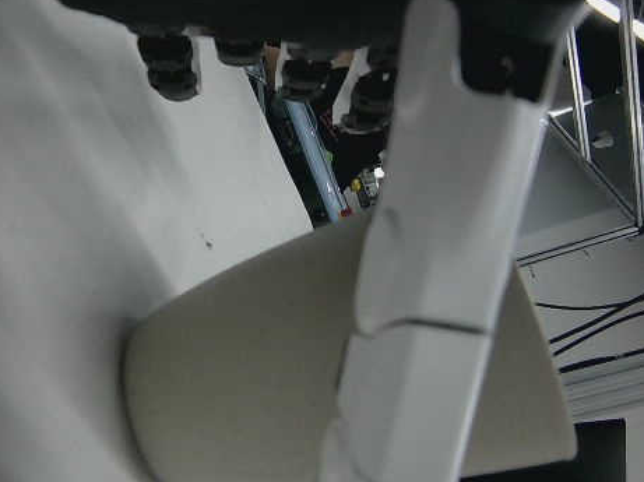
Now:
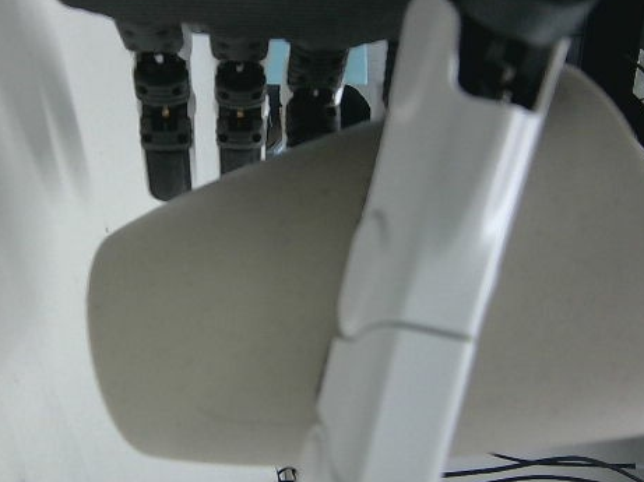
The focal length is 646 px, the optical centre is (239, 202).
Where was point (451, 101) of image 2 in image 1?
moved
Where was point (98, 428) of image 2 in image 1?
hidden
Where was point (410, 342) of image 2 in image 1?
moved
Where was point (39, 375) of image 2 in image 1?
hidden
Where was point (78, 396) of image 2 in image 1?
hidden
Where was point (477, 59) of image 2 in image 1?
on the gripper
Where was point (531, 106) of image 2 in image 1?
on the gripper
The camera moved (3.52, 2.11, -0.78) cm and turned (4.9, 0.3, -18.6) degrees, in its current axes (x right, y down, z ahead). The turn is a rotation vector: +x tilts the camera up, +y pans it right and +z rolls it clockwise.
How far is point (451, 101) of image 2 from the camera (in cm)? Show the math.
Match in image 1: it moved, so can't triangulate
Depth by eye ~ 7.6 cm
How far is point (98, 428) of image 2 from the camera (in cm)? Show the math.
Match in image 1: hidden, so can't triangulate
Depth by eye ~ 28.7 cm
